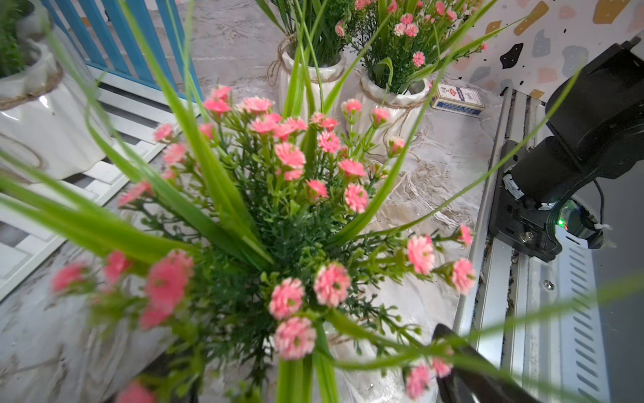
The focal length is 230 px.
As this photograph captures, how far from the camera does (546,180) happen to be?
0.887 feet

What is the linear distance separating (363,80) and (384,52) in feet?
0.146

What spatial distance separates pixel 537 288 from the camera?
0.241m

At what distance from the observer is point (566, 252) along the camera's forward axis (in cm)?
27.1

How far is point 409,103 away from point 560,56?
0.395 meters

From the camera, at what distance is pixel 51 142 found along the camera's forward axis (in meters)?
0.186

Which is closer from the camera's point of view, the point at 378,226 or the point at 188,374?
the point at 188,374

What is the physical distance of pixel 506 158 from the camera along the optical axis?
0.342 m

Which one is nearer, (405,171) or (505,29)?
(405,171)

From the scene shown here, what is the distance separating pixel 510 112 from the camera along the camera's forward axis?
0.436 m

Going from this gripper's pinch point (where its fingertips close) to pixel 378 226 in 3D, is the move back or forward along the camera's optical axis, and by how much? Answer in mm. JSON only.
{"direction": "forward", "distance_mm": 158}

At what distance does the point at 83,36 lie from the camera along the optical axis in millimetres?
268

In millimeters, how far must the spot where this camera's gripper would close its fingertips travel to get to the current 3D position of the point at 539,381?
225

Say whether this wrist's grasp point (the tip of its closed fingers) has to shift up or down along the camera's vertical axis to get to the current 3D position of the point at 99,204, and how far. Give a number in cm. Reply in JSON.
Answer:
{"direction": "up", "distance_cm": 5.5}

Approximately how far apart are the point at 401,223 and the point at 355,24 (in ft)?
0.660

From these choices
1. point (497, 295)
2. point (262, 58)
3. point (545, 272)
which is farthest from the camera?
point (262, 58)

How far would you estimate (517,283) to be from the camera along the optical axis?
0.241m

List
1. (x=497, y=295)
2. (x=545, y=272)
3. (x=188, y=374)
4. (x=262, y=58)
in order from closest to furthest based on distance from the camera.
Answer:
(x=188, y=374) < (x=497, y=295) < (x=545, y=272) < (x=262, y=58)

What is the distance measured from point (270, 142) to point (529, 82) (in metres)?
0.621

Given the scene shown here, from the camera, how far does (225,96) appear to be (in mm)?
97

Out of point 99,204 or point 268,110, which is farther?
point 99,204

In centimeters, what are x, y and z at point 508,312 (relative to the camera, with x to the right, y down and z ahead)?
(19.0, 9.6, 22.5)

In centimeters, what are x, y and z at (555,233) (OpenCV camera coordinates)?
(29.9, 2.9, 28.4)

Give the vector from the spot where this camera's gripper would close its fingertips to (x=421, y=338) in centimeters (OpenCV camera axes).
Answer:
(9.0, 5.6, 10.2)

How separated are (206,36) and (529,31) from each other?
0.602 metres

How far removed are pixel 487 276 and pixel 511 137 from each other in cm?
27.5

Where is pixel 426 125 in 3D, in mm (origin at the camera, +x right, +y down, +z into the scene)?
(181, -131, 378)
